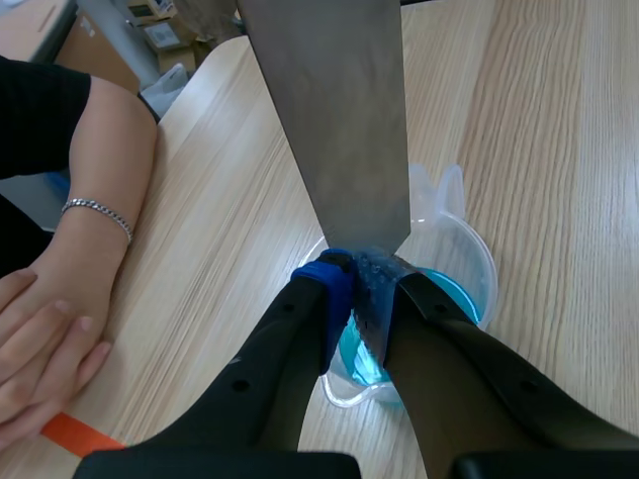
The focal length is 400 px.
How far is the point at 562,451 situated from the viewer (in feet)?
0.146

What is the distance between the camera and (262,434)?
0.191ft

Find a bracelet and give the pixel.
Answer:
(95, 207)

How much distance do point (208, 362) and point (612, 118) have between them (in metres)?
0.342

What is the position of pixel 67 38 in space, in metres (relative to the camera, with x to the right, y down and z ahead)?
(-0.773, -0.616, 1.223)

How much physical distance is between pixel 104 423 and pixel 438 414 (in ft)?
0.976

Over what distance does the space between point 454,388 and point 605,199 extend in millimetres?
244

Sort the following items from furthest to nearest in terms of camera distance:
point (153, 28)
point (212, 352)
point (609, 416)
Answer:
point (153, 28), point (212, 352), point (609, 416)

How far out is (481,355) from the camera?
0.071 meters

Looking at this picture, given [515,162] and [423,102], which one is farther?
[423,102]

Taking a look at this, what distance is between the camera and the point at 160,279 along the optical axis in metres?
0.356

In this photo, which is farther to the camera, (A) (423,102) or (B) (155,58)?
(B) (155,58)

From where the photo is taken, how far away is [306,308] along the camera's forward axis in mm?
88

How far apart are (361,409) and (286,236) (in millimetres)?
151

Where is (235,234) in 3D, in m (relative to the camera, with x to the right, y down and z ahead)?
(-0.075, -0.004, 0.354)

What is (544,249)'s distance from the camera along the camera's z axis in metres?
0.249

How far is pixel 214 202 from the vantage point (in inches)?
15.31

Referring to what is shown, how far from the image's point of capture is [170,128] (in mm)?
506
